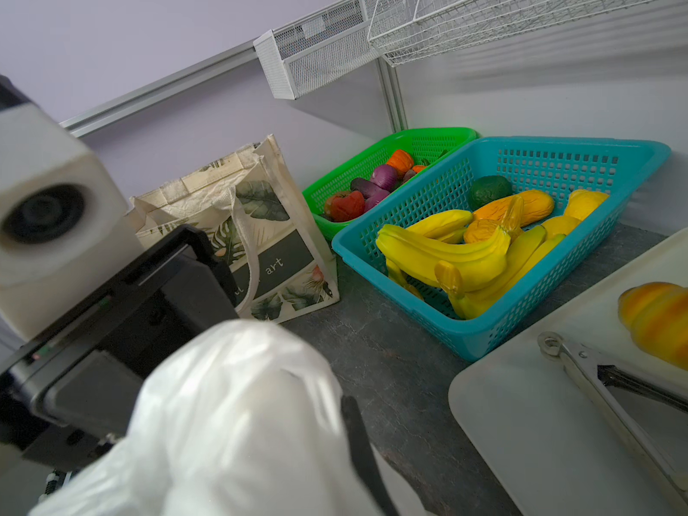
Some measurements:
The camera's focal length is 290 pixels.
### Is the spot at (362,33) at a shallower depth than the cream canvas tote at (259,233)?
No.

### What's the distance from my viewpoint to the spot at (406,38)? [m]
0.41

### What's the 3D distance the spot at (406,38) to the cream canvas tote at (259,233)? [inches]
13

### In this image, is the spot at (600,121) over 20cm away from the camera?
Yes.

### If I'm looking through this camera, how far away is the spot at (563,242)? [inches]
11

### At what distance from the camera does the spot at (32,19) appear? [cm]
44

